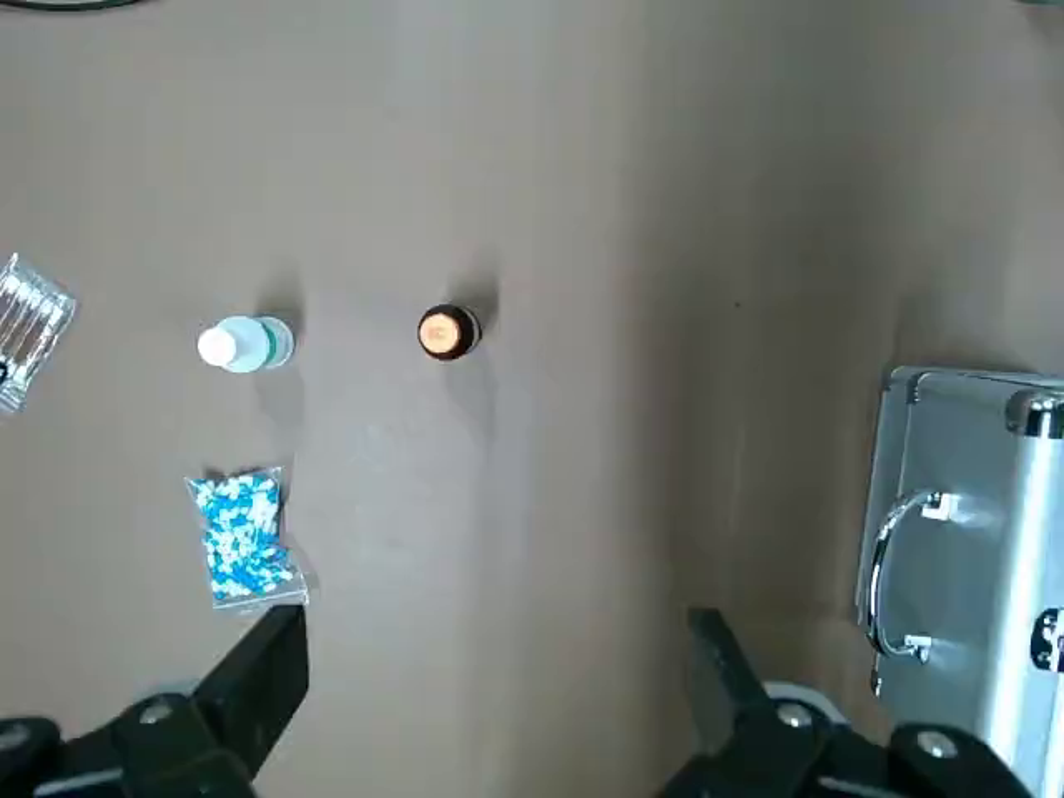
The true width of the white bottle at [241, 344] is 4.4 cm.
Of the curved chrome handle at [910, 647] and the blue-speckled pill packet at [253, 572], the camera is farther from the blue-speckled pill packet.
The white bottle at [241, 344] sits 50.0 cm from the camera.
